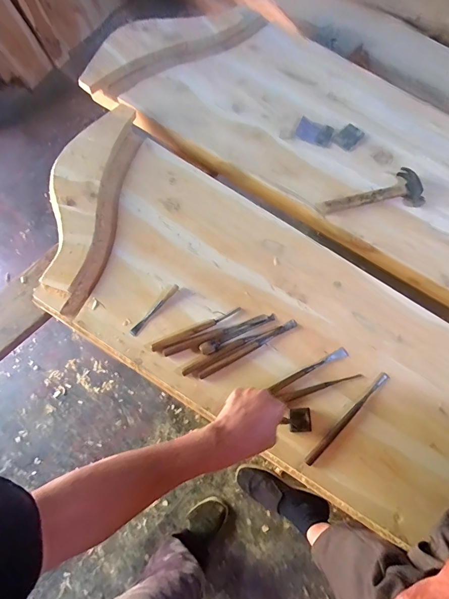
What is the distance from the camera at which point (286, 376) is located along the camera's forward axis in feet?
2.69

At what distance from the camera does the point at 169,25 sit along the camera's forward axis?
1.20 meters

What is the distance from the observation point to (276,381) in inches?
32.13

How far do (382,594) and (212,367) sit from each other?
500mm

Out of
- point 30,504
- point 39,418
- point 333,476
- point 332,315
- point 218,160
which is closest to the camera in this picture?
point 30,504

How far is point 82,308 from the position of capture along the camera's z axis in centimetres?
91.3

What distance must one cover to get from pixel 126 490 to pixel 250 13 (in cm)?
149.6

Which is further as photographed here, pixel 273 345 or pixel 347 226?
pixel 347 226

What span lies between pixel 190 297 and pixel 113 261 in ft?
0.75

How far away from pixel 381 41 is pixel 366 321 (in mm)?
1156

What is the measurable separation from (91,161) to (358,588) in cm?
120.6

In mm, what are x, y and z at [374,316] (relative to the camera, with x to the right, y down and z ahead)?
(350, 40, 843)

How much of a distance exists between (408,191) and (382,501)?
747mm

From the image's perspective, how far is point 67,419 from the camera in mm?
1451

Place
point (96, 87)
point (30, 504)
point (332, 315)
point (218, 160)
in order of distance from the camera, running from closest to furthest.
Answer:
point (30, 504)
point (332, 315)
point (218, 160)
point (96, 87)

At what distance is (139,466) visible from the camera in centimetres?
44.7

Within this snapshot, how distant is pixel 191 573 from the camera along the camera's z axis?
78.8cm

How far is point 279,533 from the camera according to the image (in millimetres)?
1256

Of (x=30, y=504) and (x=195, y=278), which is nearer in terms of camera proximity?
(x=30, y=504)

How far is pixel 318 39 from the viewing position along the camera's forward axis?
53.49 inches

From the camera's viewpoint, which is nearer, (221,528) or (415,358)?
(415,358)

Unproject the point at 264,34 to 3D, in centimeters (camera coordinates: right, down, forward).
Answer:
(13.4, -88.6, 120.4)

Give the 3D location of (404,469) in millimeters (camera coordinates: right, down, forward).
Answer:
(374, 352, 747)
